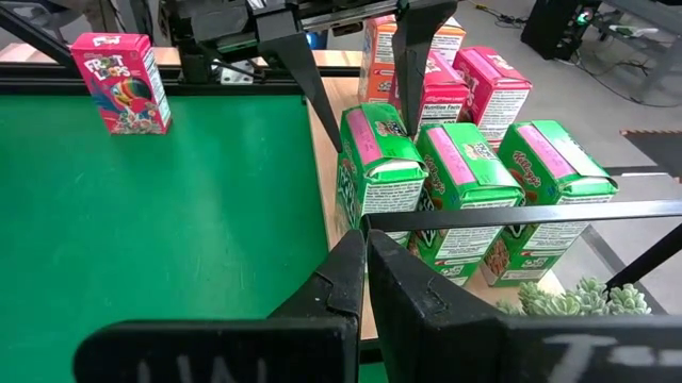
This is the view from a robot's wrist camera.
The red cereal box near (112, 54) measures 8.3cm across.
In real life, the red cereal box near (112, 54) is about 12.4cm long.
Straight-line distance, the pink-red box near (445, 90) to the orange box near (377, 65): 13.4cm.
